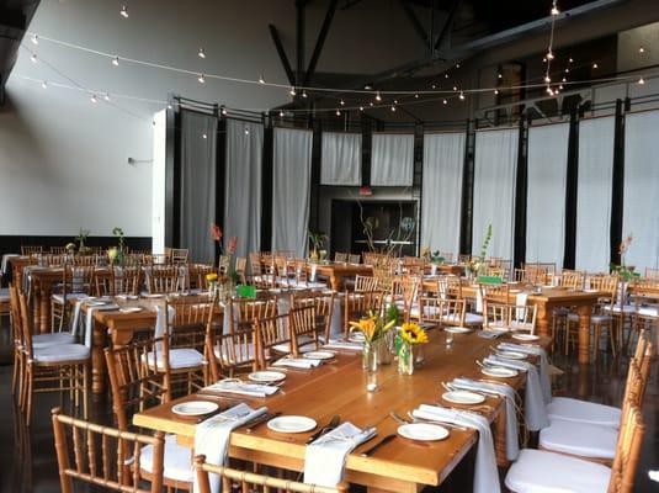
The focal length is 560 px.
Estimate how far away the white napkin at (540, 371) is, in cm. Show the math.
Edges: (499, 343), (551, 400)
True size: about 43.6 cm
Size in the image = sqrt((551 - 499)^2 + (400 - 343)^2) = 77 px
Depth = focal length * true size / size in the image = 560 * 43.6 / 77 = 317.1 cm
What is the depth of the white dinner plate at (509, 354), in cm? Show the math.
Edges: (494, 353), (528, 357)
True size: about 18.1 cm
Size in the image = sqrt((528 - 494)^2 + (357 - 353)^2) = 34 px
Depth = focal length * true size / size in the image = 560 * 18.1 / 34 = 298.1 cm
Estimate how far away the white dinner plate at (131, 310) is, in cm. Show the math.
Edges: (119, 309), (142, 309)
True size: about 17.8 cm
Size in the image = 142 - 119 = 23 px
Depth = focal length * true size / size in the image = 560 * 17.8 / 23 = 433.4 cm
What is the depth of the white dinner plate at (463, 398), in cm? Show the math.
Edges: (441, 395), (485, 400)
True size: about 17.7 cm
Size in the image = sqrt((485 - 441)^2 + (400 - 395)^2) = 44 px
Depth = focal length * true size / size in the image = 560 * 17.7 / 44 = 225.3 cm
